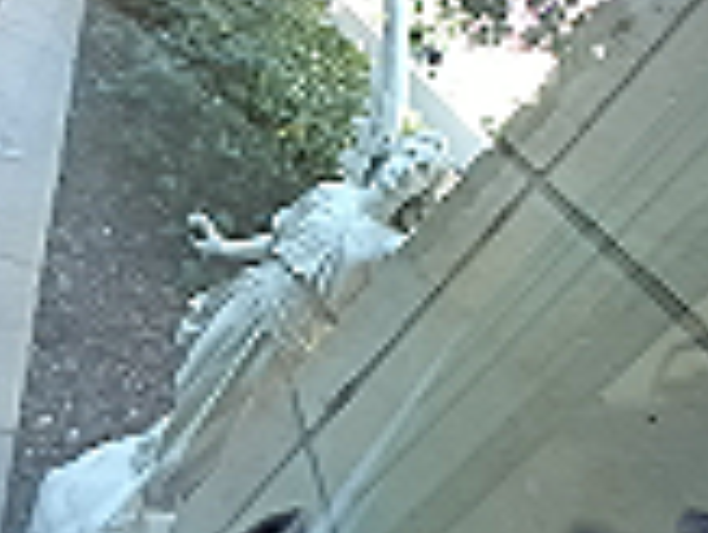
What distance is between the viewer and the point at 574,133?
0.483 metres

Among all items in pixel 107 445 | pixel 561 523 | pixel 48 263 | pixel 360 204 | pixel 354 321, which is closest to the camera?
pixel 561 523

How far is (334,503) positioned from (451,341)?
20.5cm

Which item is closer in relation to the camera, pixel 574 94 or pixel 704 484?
pixel 704 484

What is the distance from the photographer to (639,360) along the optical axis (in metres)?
0.393

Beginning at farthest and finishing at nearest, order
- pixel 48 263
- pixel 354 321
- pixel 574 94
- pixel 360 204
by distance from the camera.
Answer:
1. pixel 48 263
2. pixel 360 204
3. pixel 354 321
4. pixel 574 94

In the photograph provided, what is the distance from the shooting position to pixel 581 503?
15.64 inches

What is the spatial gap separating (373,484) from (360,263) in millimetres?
490

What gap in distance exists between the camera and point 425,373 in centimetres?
54.5

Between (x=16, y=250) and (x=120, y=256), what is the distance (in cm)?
33.2

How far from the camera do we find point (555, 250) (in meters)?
0.469

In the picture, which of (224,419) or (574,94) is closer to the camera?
(574,94)

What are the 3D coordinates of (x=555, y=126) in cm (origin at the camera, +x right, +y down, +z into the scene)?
(17.8, -12.4, 50.0)

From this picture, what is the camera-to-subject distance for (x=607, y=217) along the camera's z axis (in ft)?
1.448

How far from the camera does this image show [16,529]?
52.86 inches

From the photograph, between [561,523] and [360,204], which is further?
[360,204]

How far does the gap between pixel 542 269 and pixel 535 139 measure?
0.124 meters

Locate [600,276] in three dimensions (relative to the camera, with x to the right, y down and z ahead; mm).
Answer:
(189, 8, 432)

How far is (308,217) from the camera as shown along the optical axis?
1.055 metres

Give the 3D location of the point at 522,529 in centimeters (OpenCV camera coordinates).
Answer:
(12.5, 19.4, 42.6)

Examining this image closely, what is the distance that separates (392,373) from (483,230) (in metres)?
0.167

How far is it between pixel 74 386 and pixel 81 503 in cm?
40.1

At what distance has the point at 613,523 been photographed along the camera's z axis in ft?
1.235
